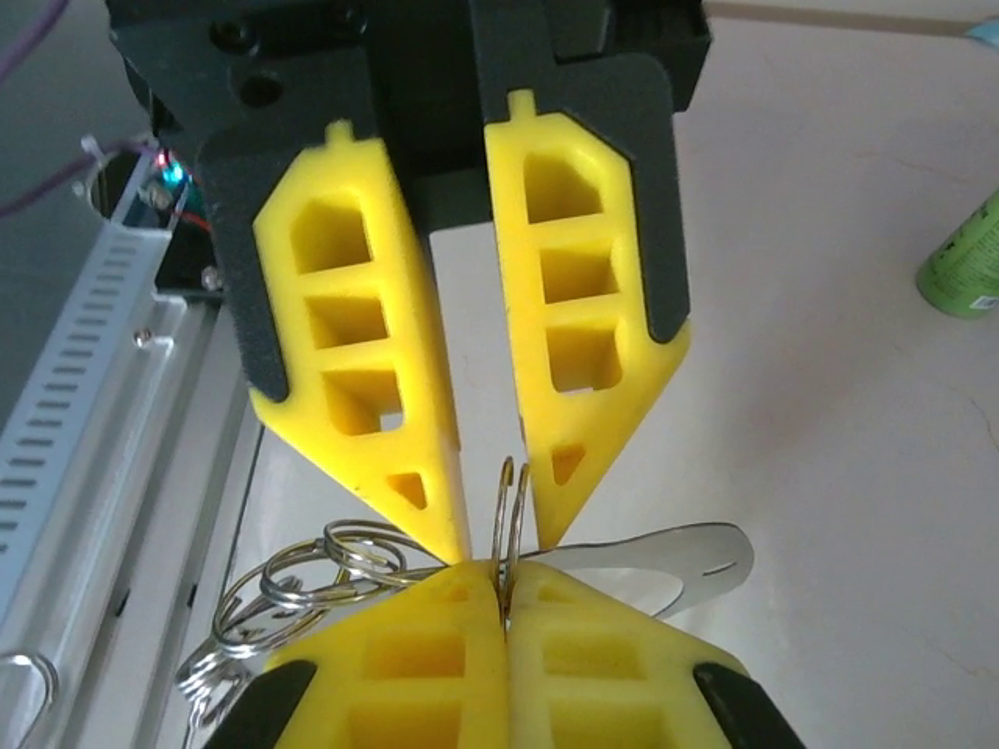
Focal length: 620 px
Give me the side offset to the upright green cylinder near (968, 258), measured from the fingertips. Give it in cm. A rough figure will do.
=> 28 cm to the right
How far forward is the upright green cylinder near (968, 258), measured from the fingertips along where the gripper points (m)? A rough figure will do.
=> 0.29 m
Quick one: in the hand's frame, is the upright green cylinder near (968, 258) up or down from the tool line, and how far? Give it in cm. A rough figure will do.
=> 3 cm down
